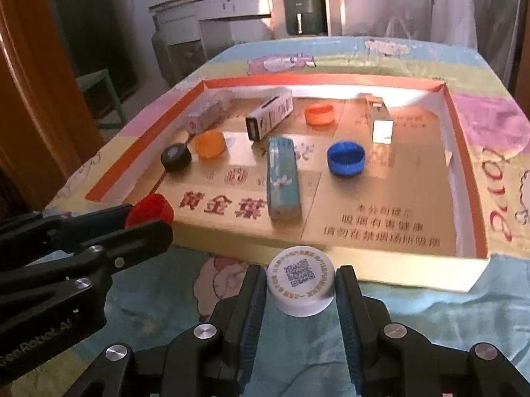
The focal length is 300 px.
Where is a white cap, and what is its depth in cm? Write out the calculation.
Pixel: (301, 274)
Edge pixels: (300, 245), (300, 316)
Size in the image = 316 - 245 = 71 px
Real size ≈ 3.0 cm
Distance from the camera = focal length × real size / size in the image = 300 × 3.0 / 71 = 12.7 cm
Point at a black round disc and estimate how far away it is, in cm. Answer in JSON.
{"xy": [177, 155], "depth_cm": 26.0}
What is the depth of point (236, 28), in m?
1.78
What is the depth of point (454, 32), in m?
1.09
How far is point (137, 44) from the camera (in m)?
2.27
